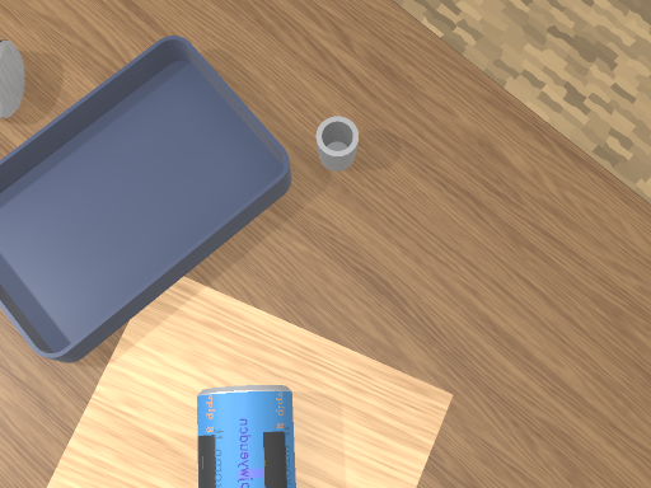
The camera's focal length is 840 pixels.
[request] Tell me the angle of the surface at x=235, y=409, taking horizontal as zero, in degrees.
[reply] around 5 degrees
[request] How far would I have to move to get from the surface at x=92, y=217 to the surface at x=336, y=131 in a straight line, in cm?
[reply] around 22.4 centimetres
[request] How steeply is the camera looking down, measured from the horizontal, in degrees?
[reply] around 77 degrees
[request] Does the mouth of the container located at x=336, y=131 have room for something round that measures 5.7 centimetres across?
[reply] no
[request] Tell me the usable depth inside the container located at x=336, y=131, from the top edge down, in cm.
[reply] around 4.3 centimetres
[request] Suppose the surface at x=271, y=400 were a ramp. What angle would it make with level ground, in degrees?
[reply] around 38 degrees
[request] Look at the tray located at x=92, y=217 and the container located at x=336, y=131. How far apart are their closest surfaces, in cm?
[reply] around 2.6 centimetres
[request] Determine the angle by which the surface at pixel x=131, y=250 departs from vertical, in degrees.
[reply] around 90 degrees
